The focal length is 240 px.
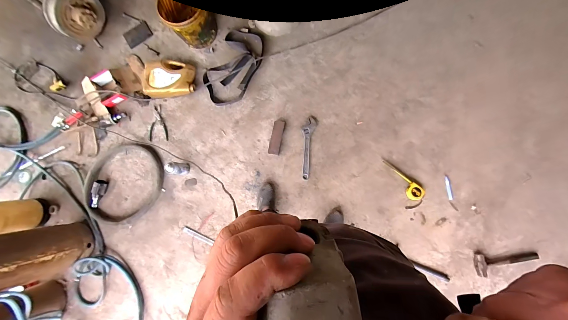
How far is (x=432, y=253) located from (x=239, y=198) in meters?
1.10

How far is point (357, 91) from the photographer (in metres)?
1.45

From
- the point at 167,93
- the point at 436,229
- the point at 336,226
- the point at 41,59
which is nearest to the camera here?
the point at 336,226

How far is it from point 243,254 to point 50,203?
196.8 centimetres

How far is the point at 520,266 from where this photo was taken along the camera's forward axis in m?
1.23

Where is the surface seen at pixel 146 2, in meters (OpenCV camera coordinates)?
(-0.933, -1.064, 1.654)

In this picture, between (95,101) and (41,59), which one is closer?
(95,101)

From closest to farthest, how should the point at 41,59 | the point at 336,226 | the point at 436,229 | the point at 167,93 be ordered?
the point at 336,226 < the point at 436,229 < the point at 167,93 < the point at 41,59

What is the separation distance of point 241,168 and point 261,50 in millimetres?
744

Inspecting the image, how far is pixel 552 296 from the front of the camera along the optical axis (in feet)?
0.45

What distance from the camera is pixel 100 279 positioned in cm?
141.1

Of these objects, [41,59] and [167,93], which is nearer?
[167,93]

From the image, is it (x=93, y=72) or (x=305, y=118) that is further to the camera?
(x=93, y=72)

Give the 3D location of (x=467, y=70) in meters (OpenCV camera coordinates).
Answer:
(1.057, -0.518, 1.407)

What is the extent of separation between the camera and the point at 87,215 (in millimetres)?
1515

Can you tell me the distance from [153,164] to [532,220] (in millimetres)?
2126

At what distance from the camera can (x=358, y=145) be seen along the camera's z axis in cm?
139.7

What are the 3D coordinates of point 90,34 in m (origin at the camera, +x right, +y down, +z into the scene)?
(-1.273, -0.826, 1.604)

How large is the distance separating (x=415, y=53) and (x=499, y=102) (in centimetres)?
53.7

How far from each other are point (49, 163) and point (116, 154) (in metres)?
0.43

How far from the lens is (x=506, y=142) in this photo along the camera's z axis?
4.444ft

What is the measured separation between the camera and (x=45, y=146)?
5.337ft

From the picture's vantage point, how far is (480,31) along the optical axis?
1.33 m
